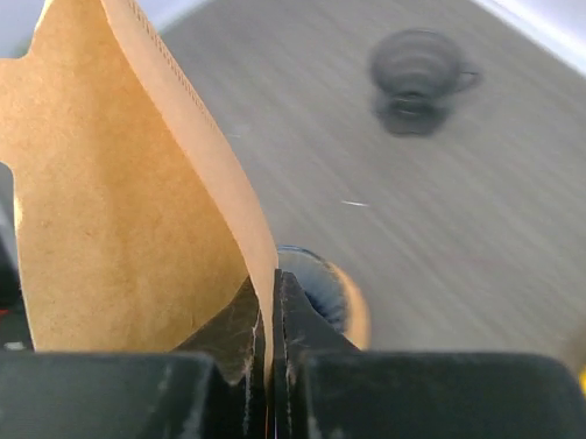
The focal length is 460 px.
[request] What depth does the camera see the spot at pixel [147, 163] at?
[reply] 136 millimeters
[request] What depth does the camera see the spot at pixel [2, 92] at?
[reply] 131 millimeters
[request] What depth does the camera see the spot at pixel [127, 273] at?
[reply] 136 millimeters
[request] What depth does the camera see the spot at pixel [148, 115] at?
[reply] 134 millimeters
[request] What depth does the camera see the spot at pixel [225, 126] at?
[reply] 625 millimeters
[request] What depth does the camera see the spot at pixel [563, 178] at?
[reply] 525 millimeters
